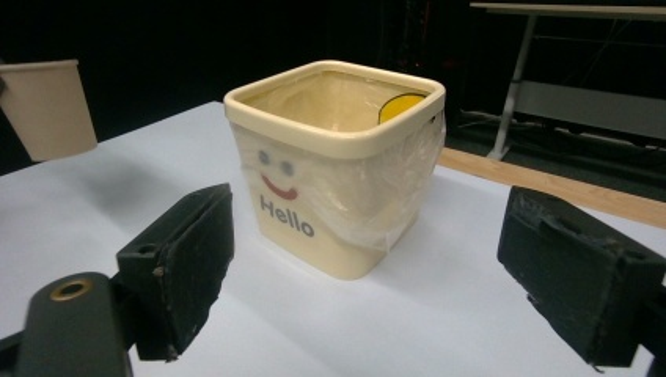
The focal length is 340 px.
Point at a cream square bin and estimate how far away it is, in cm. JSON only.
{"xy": [338, 167], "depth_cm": 24.2}
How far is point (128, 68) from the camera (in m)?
0.853
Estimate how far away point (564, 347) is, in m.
0.258
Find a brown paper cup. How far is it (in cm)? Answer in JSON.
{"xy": [43, 98], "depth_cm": 28.7}
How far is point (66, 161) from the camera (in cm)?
52.9
